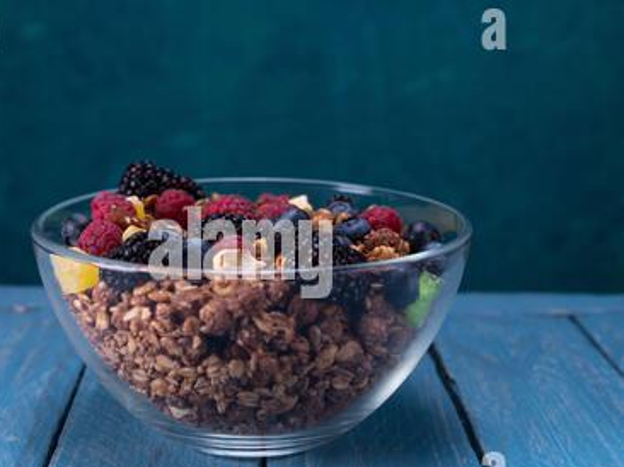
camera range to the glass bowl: 64 cm.
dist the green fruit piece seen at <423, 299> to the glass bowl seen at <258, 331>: 7 cm.
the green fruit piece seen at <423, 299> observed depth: 67 cm.
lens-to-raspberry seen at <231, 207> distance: 72 cm.
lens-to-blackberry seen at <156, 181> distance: 75 cm.
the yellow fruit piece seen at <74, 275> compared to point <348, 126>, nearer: The yellow fruit piece seen at <74, 275>.
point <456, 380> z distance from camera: 78 cm.
